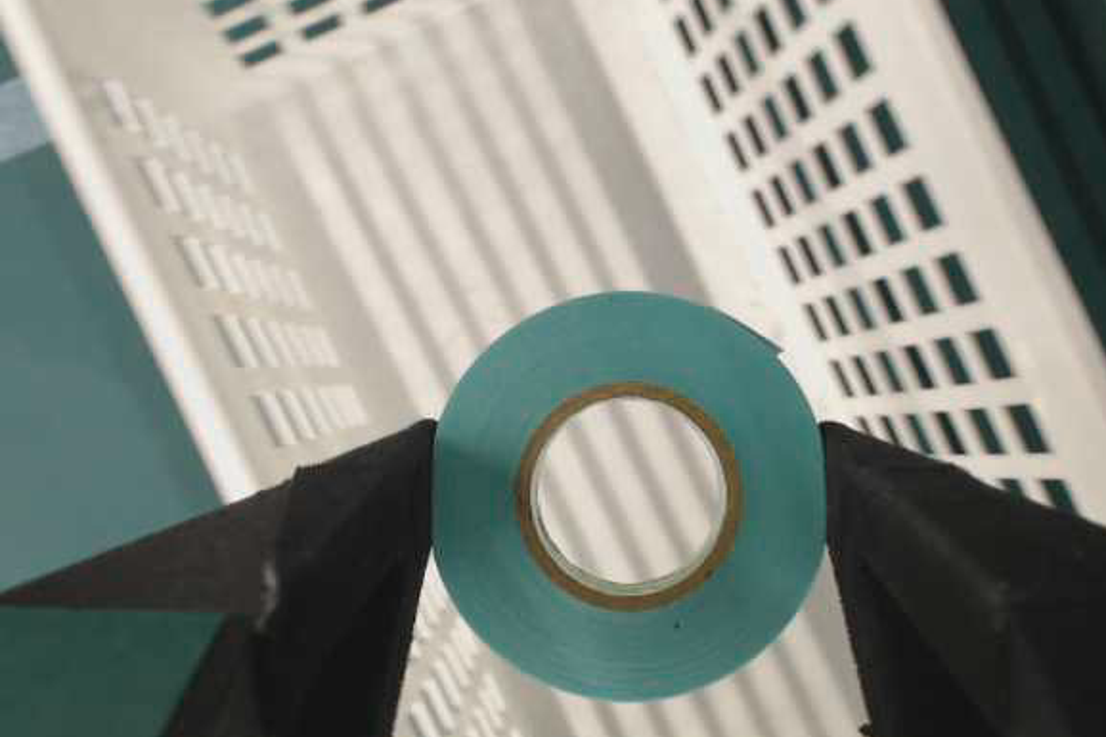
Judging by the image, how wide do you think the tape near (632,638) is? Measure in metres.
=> 0.046 m wide.
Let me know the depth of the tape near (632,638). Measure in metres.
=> 0.157 m or so.
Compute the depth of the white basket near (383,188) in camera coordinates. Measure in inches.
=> I'd say 12.6 in.
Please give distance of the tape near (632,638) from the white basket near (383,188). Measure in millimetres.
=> About 195 mm apart.
